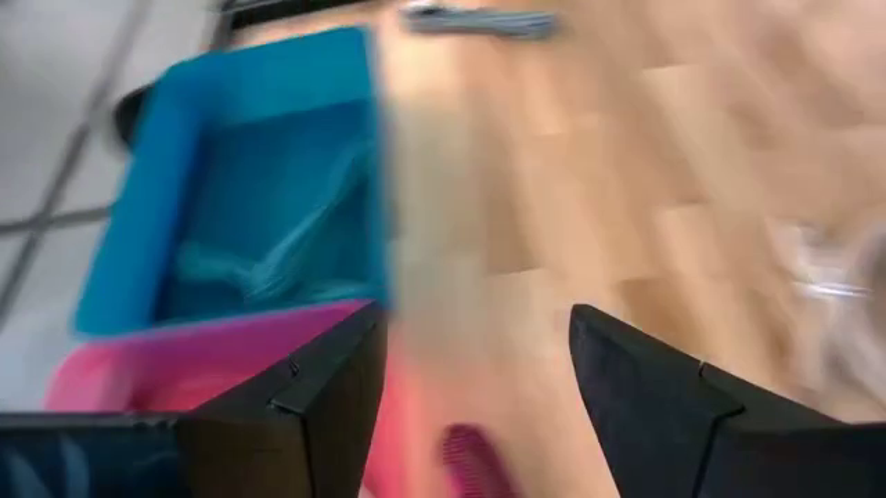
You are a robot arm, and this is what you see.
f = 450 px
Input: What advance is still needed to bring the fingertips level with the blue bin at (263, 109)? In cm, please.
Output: It's 34.3 centimetres.
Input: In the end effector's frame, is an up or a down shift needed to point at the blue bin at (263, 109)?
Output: To aim directly at the blue bin at (263, 109), the end effector must shift, in its own frame, up.
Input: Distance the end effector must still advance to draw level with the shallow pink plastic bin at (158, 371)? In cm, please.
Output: Close to 14.1 centimetres.
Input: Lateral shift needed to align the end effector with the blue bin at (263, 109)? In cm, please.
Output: Looks like 18.3 centimetres left.
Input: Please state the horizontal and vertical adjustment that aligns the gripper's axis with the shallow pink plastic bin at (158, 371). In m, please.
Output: Move the gripper 0.192 metres left and 0.111 metres down.
